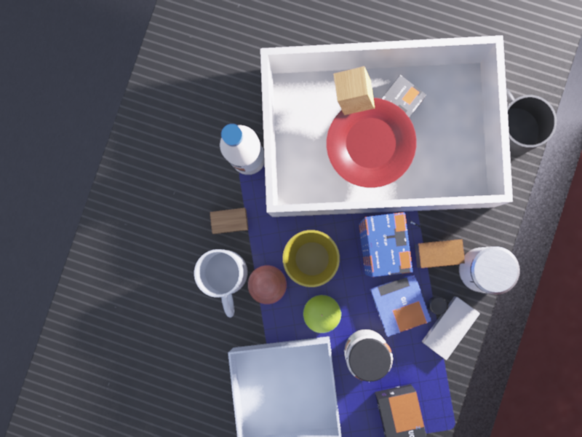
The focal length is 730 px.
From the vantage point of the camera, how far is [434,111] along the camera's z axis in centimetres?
125.8

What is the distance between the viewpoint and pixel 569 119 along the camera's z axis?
2159mm

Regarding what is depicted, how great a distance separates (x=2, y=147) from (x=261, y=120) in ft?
4.157

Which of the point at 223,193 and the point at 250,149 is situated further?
the point at 223,193

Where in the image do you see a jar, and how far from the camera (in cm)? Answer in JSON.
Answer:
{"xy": [368, 355], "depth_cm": 112.2}

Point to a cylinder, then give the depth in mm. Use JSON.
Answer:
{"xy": [437, 305], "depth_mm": 1213}

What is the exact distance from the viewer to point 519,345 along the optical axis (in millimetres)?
2128

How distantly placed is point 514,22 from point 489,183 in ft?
0.944

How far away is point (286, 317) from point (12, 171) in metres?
1.324

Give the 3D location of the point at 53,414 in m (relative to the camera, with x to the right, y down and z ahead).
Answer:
(-0.410, 0.337, 1.260)

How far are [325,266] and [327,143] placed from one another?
0.212m

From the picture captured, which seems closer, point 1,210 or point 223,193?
point 223,193

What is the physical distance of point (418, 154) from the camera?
1255mm

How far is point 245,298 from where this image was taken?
4.123 ft

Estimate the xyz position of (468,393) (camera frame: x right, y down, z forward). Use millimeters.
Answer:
(516, 510, 2126)

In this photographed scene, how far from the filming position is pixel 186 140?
127.7cm

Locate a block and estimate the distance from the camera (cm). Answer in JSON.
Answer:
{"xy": [439, 253], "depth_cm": 119.4}

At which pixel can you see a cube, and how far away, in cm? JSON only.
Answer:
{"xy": [353, 90], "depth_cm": 113.5}

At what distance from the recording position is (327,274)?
1.192m

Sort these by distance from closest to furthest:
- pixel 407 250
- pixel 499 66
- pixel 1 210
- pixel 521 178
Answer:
pixel 407 250, pixel 499 66, pixel 521 178, pixel 1 210

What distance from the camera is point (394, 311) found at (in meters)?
1.217
